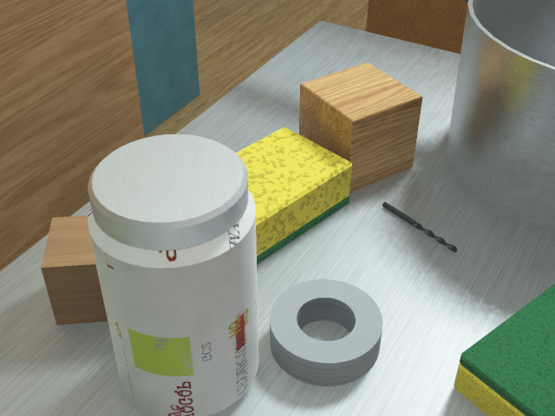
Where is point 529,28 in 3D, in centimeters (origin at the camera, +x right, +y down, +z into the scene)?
(20.0, -14.3, 57.5)

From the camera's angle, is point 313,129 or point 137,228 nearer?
point 137,228

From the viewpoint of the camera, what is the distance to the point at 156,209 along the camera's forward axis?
0.292 meters

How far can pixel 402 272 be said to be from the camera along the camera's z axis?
44.9cm

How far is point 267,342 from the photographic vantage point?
1.327ft

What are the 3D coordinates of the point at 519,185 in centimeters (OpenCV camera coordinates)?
(15.8, -1.5, 47.1)

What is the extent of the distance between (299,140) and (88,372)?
0.212 metres

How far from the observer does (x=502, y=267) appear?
1.486 ft

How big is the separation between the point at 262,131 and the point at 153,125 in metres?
1.510

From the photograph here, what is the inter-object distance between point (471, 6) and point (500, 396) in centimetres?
26.4

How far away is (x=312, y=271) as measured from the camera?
1.475ft

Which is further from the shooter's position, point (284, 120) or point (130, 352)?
point (284, 120)

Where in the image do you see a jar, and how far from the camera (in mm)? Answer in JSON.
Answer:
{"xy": [178, 271], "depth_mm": 296}

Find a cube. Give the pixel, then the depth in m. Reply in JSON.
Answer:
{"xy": [362, 120], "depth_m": 0.478}

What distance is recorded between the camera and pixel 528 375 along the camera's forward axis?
1.160 ft

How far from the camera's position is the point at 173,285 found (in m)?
0.300

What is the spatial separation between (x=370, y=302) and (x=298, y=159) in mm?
124

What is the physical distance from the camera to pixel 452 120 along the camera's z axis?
0.536 metres

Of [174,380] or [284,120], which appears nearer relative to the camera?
[174,380]
